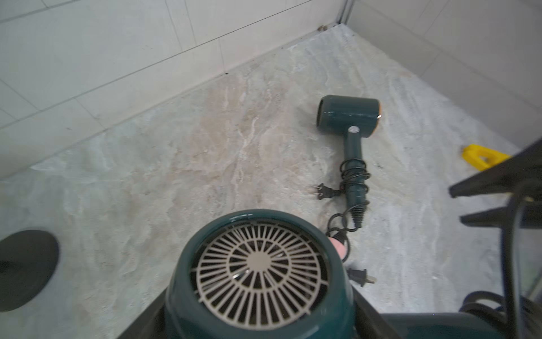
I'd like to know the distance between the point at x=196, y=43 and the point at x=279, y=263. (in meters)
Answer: About 0.520 meters, straight-line.
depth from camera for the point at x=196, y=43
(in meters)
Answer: Its depth is about 0.445 meters.
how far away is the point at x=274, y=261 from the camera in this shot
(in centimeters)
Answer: Estimated at 7.5 centimeters.
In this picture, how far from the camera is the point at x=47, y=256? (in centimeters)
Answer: Estimated at 29.9 centimeters.
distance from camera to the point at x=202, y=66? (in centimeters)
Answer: Estimated at 48.3 centimeters.
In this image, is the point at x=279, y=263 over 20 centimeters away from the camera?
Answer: no
